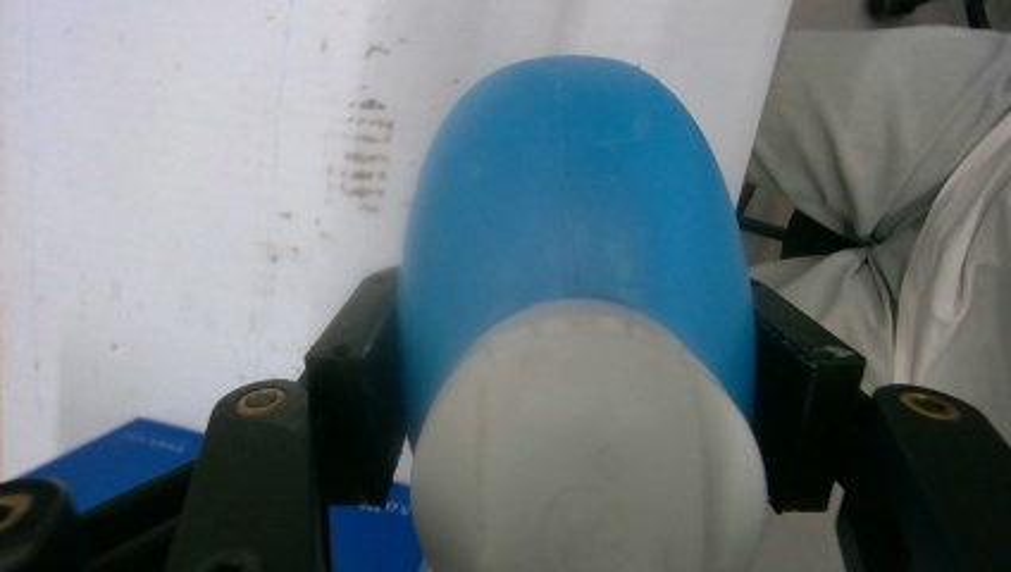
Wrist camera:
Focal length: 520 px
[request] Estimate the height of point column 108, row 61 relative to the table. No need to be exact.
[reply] Approximately 0 centimeters
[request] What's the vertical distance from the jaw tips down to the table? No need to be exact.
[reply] Approximately 23 centimeters
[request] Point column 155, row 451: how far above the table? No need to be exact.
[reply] Approximately 3 centimeters
